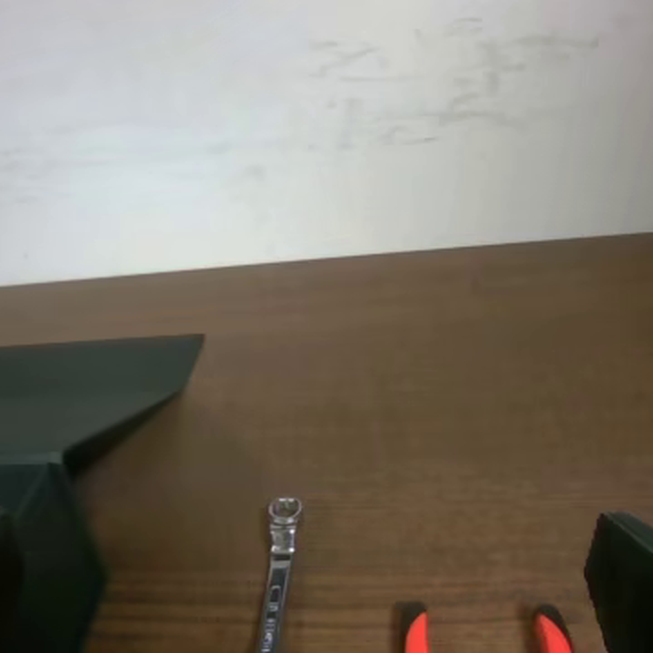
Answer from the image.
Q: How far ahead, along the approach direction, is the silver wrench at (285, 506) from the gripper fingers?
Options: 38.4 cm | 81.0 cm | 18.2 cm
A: 18.2 cm
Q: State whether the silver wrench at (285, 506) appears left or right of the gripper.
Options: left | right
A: left
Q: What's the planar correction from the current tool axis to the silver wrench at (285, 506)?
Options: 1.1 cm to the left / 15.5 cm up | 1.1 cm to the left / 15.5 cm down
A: 1.1 cm to the left / 15.5 cm down
